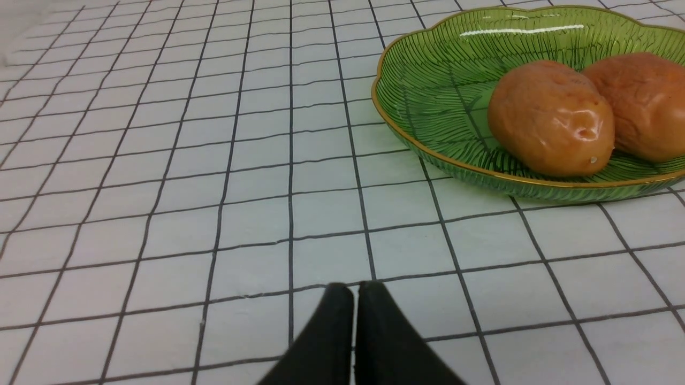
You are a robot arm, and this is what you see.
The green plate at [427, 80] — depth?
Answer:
412 mm
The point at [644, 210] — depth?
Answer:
290 mm
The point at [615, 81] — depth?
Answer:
303 mm
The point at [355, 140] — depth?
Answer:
370 mm
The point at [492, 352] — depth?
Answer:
233 mm
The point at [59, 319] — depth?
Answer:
268 mm
